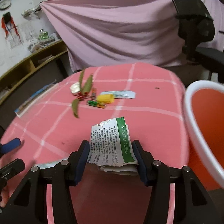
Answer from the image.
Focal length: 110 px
Please report the distance between the lens and the point at (133, 156).
Answer: 8.9cm
What's the camera depth reading for the point at (155, 110)?
Answer: 15.5cm
Q: distance between the counter @ (58, 120) and the flattened paper packet @ (112, 143)?
Answer: 12.9cm
Compute the depth of the flattened paper packet @ (112, 143) in camera coordinates.
Answer: 10.5cm
